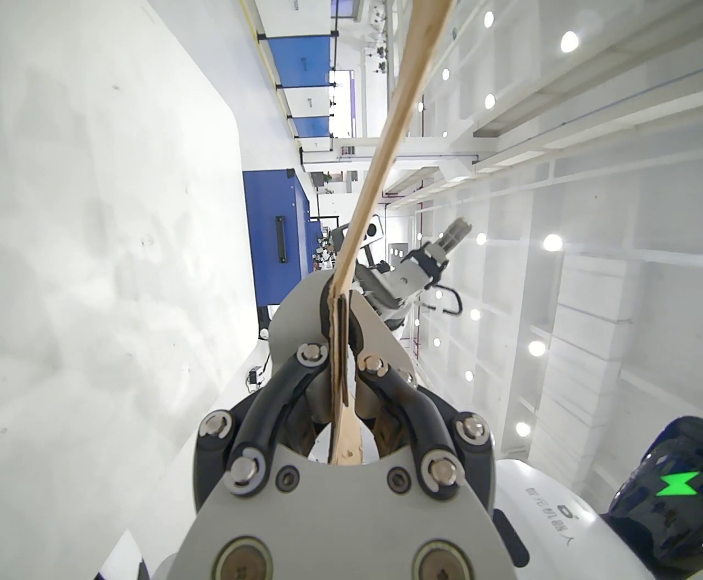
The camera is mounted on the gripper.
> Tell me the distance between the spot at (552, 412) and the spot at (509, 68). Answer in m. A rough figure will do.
roughly 4.9 meters
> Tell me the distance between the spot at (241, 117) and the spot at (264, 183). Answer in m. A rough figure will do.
roughly 2.6 meters
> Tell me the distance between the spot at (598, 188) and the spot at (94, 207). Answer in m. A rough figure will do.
roughly 4.1 meters
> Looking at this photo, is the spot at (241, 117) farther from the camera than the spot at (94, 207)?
yes
